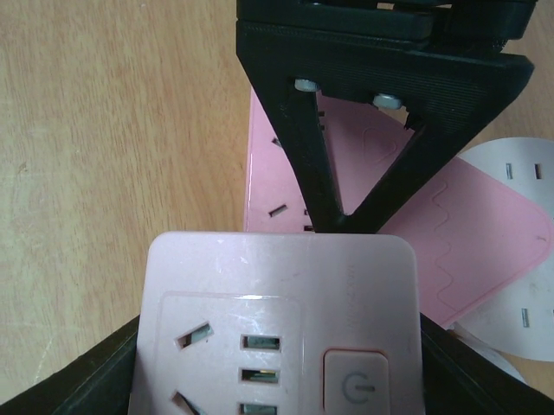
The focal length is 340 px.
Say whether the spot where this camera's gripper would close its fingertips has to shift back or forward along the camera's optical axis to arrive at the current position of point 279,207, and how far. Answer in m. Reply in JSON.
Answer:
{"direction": "forward", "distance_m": 0.039}

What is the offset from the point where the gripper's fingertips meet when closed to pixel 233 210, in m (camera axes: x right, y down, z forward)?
(-0.020, -0.031, 0.069)

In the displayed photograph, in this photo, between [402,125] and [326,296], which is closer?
[326,296]

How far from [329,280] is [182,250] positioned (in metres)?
0.032

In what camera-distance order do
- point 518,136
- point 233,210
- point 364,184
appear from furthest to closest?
point 518,136 → point 233,210 → point 364,184

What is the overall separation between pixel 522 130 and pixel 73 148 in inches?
10.19

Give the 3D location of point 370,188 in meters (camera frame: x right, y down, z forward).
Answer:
(0.037, -0.007, 0.132)

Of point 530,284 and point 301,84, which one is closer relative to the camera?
point 301,84

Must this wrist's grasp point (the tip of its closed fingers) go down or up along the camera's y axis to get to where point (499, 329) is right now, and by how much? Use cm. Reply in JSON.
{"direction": "down", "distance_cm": 1.9}

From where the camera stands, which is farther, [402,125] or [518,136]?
[518,136]

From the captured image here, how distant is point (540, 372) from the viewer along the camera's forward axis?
18.6 cm

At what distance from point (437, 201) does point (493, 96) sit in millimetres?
65

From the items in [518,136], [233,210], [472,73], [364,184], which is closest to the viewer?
[472,73]

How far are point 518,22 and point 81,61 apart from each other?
0.565 feet

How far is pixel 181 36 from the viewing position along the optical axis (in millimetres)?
175

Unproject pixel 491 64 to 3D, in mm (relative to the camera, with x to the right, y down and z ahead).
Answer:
(42, -27, 65)

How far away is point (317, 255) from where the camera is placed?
0.230 ft

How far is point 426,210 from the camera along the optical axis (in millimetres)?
127

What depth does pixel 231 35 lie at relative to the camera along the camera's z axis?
0.596 ft

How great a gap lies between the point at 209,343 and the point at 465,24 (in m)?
0.083

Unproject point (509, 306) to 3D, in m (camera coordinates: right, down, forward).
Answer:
(0.100, 0.043, 0.144)

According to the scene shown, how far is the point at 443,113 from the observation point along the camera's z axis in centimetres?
7.5

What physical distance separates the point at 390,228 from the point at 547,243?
0.056 meters

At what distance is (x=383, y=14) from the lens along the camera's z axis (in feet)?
0.224

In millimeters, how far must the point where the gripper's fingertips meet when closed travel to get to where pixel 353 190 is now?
62

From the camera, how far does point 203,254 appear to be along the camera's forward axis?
0.073 meters

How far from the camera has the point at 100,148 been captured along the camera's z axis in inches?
6.13
